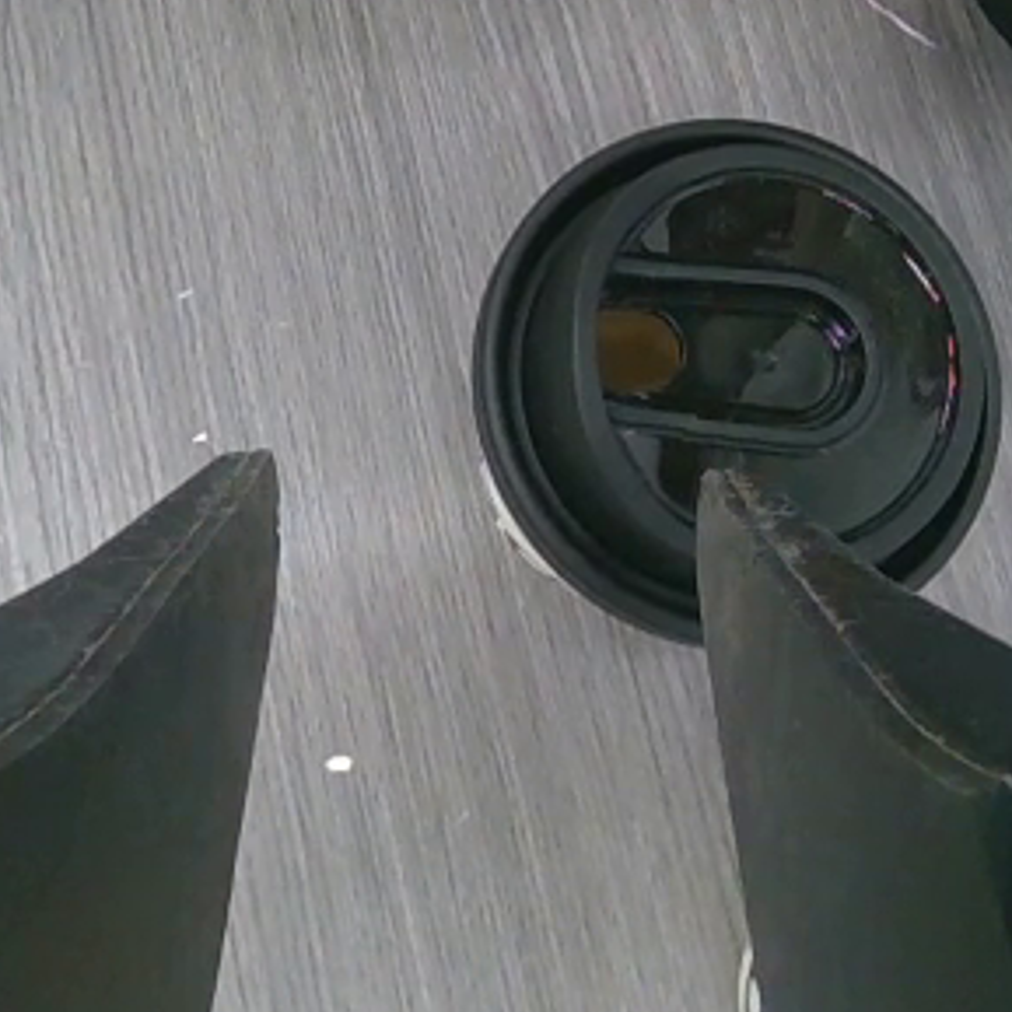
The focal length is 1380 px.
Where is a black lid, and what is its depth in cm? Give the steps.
Location: (723, 295)
Edge pixels: (481, 435), (983, 306)
Span in the image = sqrt((983 - 481)**2 + (435 - 306)**2) = 518 px
Actual span ~ 8.4 cm
Depth = focal length * actual span / span in the image = 1380 * 8.4 / 518 = 22.4 cm
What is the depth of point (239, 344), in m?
0.326
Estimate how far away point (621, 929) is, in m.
0.307
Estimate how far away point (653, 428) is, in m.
0.208
